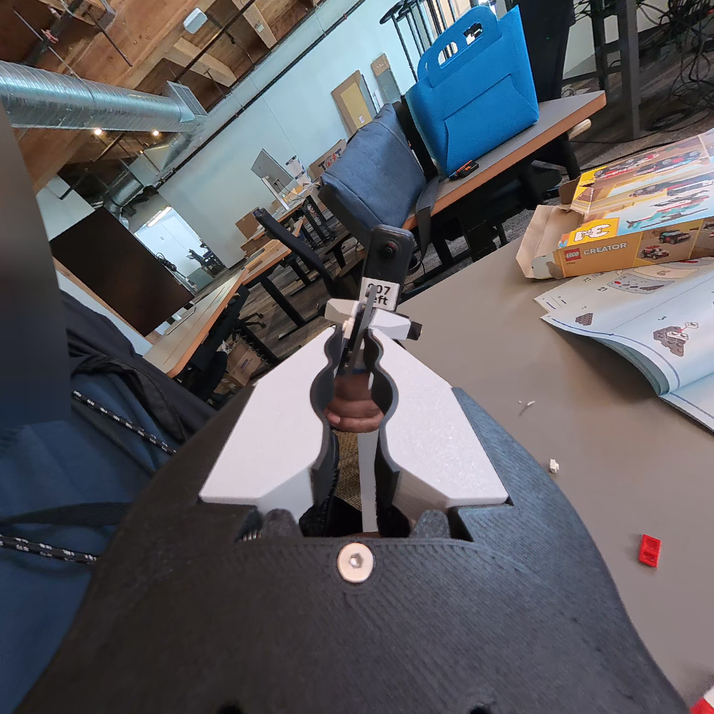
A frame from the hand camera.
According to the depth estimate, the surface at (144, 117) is 12.5 feet from the camera.
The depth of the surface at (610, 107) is 8.0 feet.
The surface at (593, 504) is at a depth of 0.7 feet.
